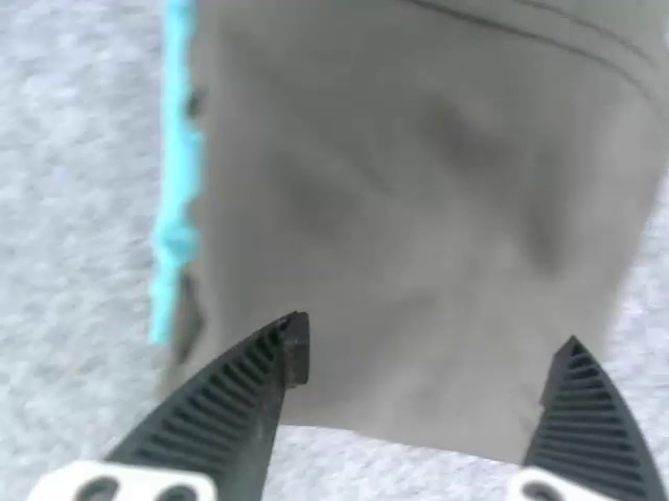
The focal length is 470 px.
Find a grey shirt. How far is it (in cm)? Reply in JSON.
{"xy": [417, 189], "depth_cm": 18.2}
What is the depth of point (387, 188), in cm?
18.1
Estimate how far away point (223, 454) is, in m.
0.085
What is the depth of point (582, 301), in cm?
19.7
